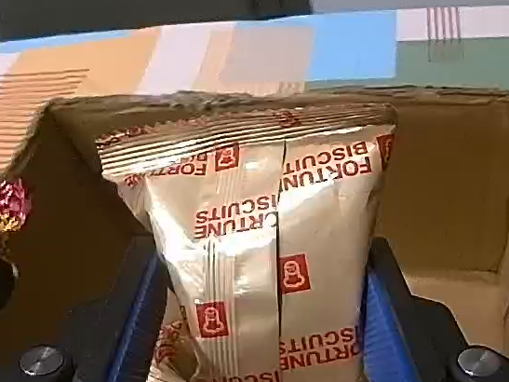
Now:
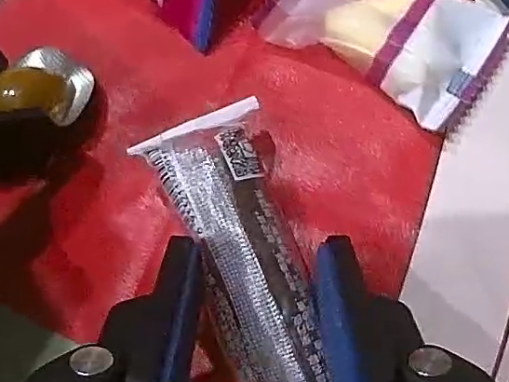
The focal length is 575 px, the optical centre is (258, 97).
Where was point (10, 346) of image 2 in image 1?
out of view
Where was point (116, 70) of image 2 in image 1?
out of view
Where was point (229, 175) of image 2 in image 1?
out of view
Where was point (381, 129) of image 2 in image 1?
out of view
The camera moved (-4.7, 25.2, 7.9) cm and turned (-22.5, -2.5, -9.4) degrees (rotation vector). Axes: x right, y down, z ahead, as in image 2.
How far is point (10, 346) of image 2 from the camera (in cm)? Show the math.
In image 1: out of view, so can't triangulate
Depth ≈ 13.5 cm
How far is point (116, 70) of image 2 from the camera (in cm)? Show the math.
In image 1: out of view, so can't triangulate
Depth ≈ 17.0 cm
